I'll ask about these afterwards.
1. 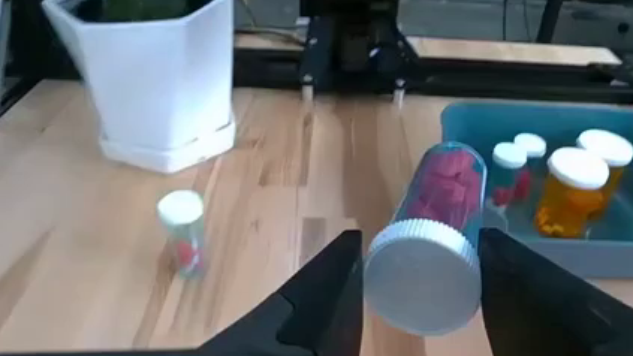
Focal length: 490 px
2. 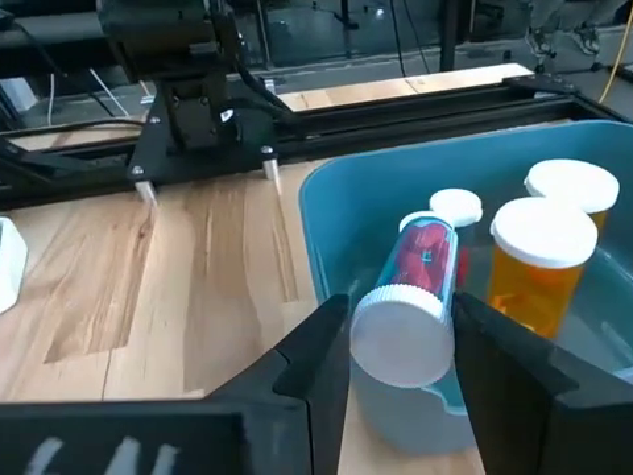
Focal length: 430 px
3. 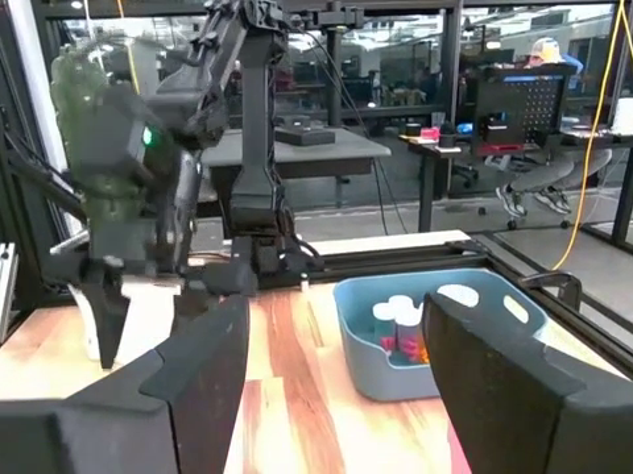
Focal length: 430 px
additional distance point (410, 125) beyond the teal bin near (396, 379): 271.6 cm.
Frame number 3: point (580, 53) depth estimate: 315.0 cm.
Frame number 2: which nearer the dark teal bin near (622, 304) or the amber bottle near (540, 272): The amber bottle.
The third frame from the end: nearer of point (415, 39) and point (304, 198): Point (304, 198).
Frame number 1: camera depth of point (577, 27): 300.4 cm.
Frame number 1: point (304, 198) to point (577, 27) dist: 327.5 cm.
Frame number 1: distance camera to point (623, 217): 40.4 cm.
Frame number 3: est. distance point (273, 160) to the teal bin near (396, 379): 37.4 cm.
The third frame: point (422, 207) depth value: 292.4 cm.
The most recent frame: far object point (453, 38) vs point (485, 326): Point (453, 38).
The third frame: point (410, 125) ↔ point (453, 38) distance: 84.3 cm.
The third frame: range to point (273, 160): 64.8 cm.
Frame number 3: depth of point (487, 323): 8.6 cm.
